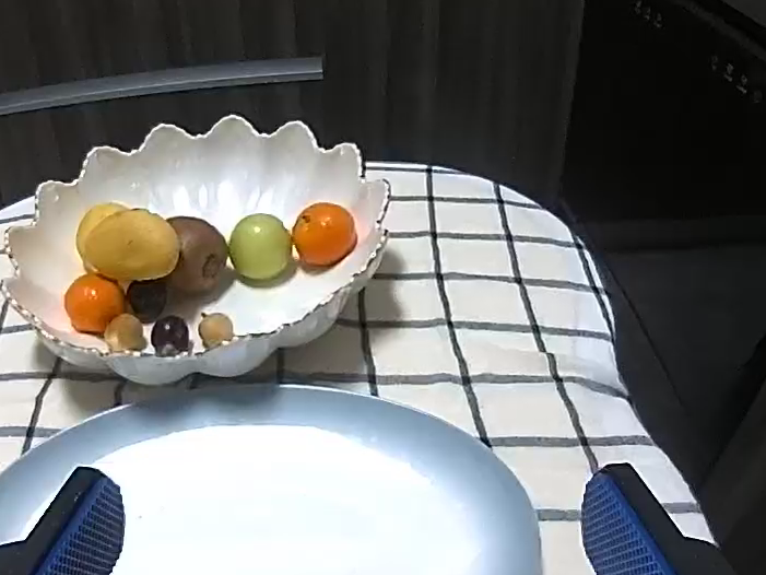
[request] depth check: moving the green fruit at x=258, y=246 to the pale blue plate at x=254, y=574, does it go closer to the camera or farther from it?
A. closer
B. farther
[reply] A
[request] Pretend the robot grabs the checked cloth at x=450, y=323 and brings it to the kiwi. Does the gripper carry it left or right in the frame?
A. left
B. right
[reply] A
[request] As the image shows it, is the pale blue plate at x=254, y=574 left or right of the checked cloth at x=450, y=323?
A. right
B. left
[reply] B
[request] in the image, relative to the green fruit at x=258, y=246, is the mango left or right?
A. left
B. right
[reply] A
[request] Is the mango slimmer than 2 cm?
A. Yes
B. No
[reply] B
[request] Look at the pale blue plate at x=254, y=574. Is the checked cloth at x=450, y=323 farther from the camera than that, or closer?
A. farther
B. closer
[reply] A
